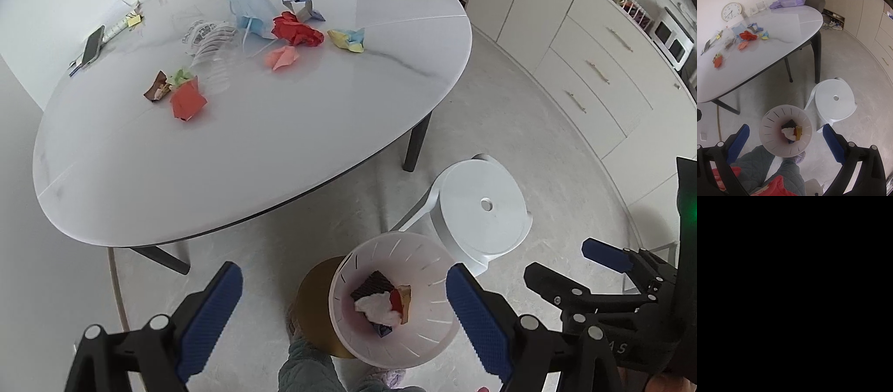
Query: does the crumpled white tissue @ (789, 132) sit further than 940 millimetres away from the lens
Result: no
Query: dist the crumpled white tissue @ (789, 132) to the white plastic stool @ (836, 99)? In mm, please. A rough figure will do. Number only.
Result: 368
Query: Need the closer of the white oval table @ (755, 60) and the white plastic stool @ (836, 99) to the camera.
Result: white oval table
